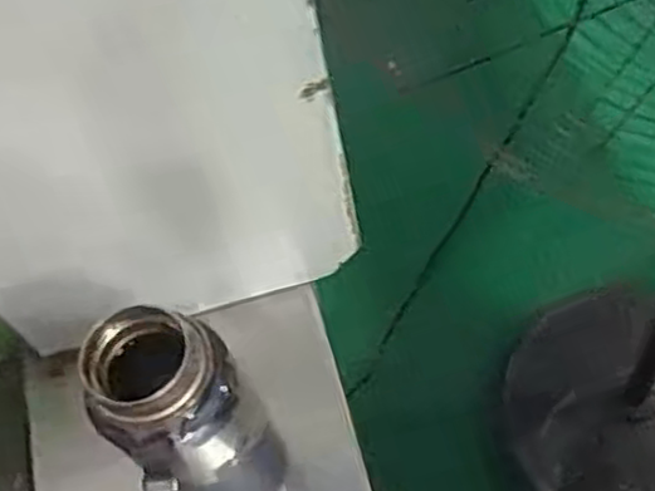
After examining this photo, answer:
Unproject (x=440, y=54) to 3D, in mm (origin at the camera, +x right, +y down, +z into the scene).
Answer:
(94, -158, 721)

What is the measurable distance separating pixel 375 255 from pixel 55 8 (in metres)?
0.50

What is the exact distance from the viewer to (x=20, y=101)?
1.559ft

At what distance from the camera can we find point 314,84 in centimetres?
54.8

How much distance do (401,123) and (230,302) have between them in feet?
0.70

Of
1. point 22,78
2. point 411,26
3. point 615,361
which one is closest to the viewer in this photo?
point 22,78

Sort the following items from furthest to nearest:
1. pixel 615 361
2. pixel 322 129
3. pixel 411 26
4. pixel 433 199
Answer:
1. pixel 615 361
2. pixel 433 199
3. pixel 411 26
4. pixel 322 129

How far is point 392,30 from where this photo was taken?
28.09 inches

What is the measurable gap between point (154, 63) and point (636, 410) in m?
1.01

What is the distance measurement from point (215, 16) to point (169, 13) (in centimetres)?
2.5

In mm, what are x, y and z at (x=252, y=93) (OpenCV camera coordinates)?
(-42, -87, 517)

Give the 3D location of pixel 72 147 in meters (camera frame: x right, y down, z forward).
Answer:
(-0.140, -0.054, 0.516)

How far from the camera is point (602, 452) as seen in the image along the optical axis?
4.216ft

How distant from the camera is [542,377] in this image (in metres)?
1.54

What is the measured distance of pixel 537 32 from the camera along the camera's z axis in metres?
0.70

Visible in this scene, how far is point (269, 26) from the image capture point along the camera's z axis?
0.49 meters

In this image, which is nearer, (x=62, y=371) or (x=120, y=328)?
(x=120, y=328)

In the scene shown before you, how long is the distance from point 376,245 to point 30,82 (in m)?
0.46

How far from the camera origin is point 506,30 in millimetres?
703

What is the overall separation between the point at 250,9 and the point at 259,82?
5.3cm

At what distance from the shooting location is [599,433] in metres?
1.28

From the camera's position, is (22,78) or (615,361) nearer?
(22,78)

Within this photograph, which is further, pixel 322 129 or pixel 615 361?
pixel 615 361
